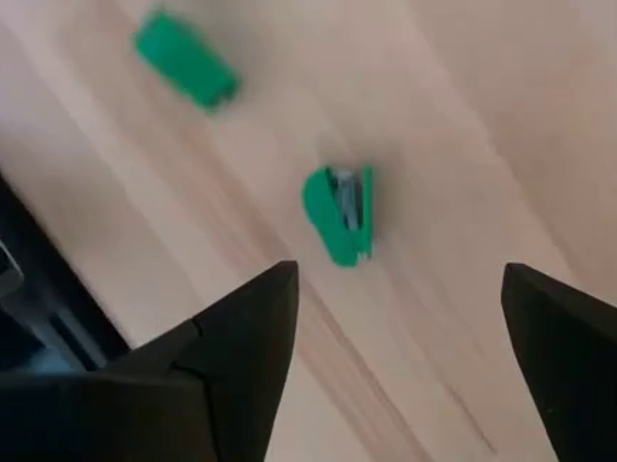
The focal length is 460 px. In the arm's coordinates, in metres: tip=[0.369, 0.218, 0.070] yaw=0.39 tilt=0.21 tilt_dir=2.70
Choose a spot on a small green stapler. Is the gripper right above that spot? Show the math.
Small green stapler: pixel (339, 214)
Where the gripper would land: (418, 214)
Offset right in the image ~ -0.029 m
Offset up in the image ~ 0.002 m
Image right, in the arm's axes = (cos(yaw), sin(yaw)) = (cos(0.39), sin(0.39)) = (0.925, 0.380)
Image up, in the arm's axes = (-sin(yaw), cos(yaw)) = (-0.380, 0.925)
Move = offset right * image right + offset up * image up = -0.029 * (0.925, 0.380) + 0.002 * (-0.380, 0.925) = (-0.028, -0.009) m
New position = tip + move = (0.369, 0.218) + (-0.028, -0.009) = (0.341, 0.209) m
Length of the move = sqrt((-0.028)**2 + (-0.009)**2) = 0.029 m
Lined up (within 0.02 m)? 0.029 >= 0.02, so no
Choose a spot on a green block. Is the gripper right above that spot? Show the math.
Green block: pixel (187, 57)
Where the gripper would land: (418, 214)
Offset right in the image ~ -0.085 m
Offset up in the image ~ 0.060 m
Image right, in the arm's axes = (cos(yaw), sin(yaw)) = (cos(0.39), sin(0.39)) = (0.925, 0.380)
Image up, in the arm's axes = (-sin(yaw), cos(yaw)) = (-0.380, 0.925)
Move = offset right * image right + offset up * image up = -0.085 * (0.925, 0.380) + 0.060 * (-0.380, 0.925) = (-0.101, 0.023) m
New position = tip + move = (0.369, 0.218) + (-0.101, 0.023) = (0.268, 0.241) m
Length of the move = sqrt((-0.101)**2 + 0.023**2) = 0.104 m
Lined up (within 0.02 m)? 0.104 >= 0.02, so no
